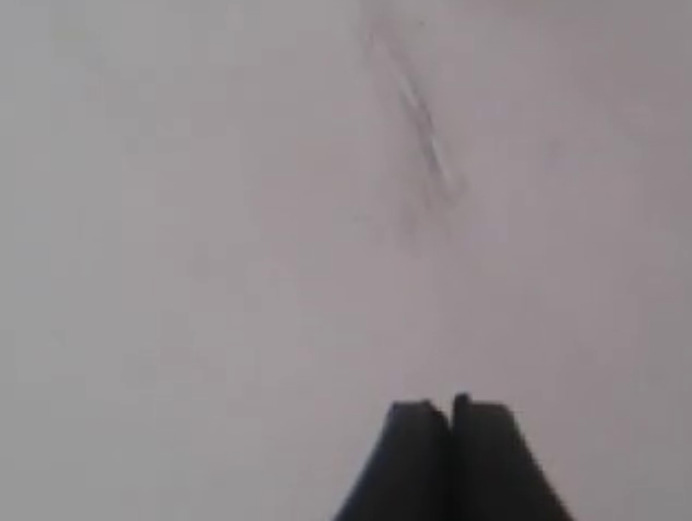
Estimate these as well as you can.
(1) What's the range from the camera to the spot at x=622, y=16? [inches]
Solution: 14.3 inches
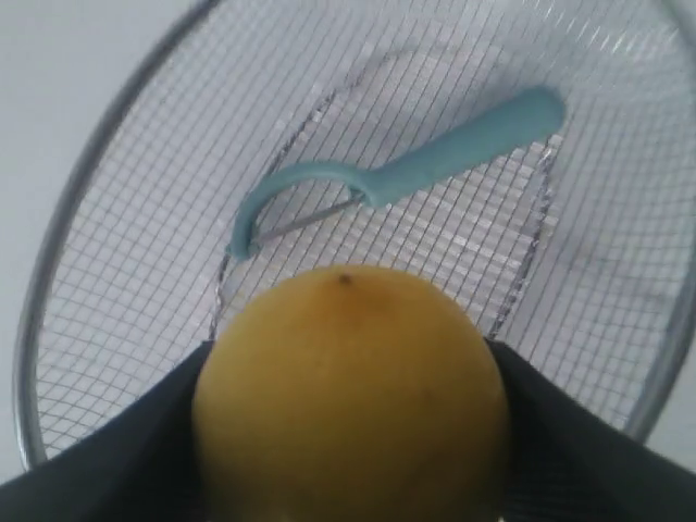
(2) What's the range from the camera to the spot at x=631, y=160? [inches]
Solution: 10.4 inches
